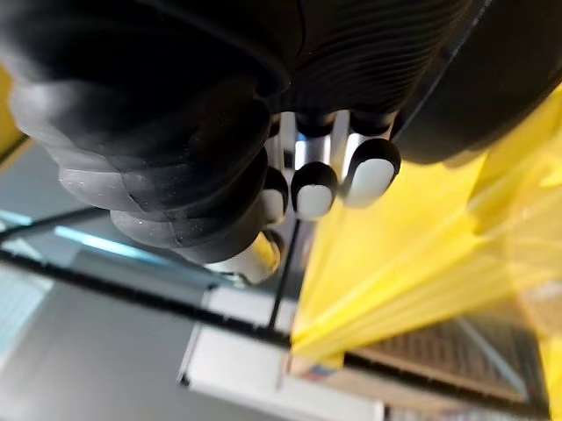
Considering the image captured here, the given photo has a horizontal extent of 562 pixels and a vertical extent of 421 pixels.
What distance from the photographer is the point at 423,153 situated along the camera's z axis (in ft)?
0.57

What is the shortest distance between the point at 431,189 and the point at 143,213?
0.17m

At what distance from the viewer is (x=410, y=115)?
15.7cm

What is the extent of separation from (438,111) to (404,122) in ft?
0.06

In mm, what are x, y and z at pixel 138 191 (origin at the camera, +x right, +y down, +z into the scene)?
(-33, -7, 65)

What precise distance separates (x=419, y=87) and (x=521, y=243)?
9.4 centimetres

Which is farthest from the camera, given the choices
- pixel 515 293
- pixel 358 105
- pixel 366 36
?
pixel 515 293

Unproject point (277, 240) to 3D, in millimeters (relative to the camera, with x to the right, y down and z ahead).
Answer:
(2, 10, 139)

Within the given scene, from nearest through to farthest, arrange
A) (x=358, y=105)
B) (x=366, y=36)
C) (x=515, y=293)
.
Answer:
(x=366, y=36) < (x=358, y=105) < (x=515, y=293)

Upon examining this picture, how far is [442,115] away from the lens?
15.0cm

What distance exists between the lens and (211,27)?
0.05 metres

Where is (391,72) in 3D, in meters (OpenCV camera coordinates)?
(0.033, -0.042, 0.075)

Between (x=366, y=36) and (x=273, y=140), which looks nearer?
(x=366, y=36)

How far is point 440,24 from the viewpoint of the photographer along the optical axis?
0.07 m

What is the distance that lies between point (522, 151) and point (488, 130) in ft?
0.13

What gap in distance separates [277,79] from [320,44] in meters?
0.01

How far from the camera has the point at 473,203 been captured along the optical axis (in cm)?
12.6

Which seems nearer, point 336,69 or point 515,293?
point 336,69

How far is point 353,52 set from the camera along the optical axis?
6.7 centimetres

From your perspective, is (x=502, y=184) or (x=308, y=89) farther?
(x=502, y=184)

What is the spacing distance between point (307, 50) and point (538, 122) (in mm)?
129

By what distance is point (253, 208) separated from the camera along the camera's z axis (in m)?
0.09

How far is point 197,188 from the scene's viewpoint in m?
0.07
